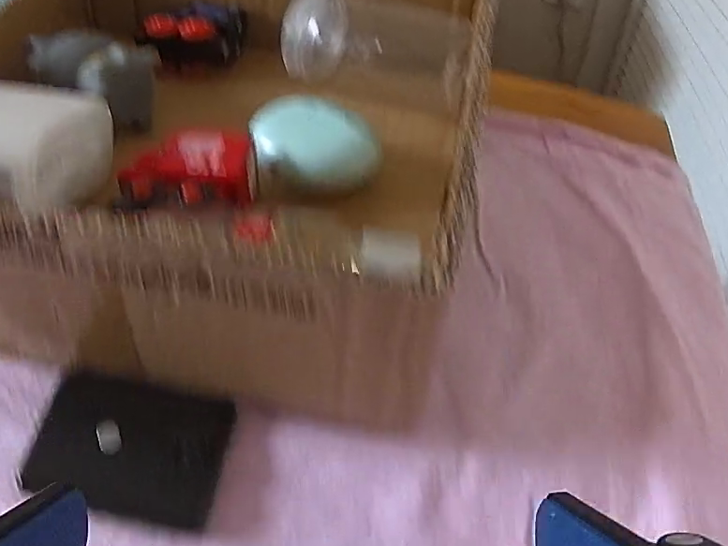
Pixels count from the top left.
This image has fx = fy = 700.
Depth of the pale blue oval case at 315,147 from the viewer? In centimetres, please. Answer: 27.9 cm
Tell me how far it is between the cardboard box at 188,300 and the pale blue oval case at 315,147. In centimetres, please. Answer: 10.6 cm
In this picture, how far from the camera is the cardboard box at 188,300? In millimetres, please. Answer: 204 mm
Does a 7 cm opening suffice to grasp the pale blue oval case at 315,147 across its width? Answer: Yes
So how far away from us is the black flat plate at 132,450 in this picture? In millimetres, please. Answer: 224 mm
